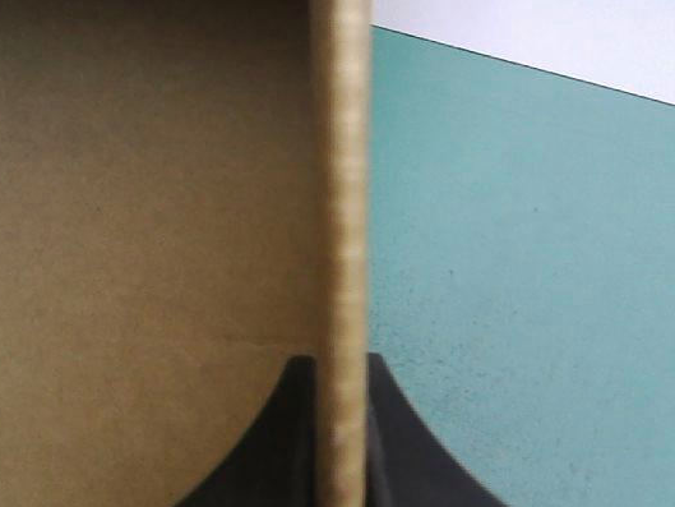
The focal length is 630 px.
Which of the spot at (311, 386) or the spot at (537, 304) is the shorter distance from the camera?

the spot at (311, 386)

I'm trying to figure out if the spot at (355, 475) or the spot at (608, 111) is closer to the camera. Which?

the spot at (355, 475)

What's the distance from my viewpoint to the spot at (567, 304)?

~18.4 inches

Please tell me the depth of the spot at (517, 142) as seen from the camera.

~20.8 inches

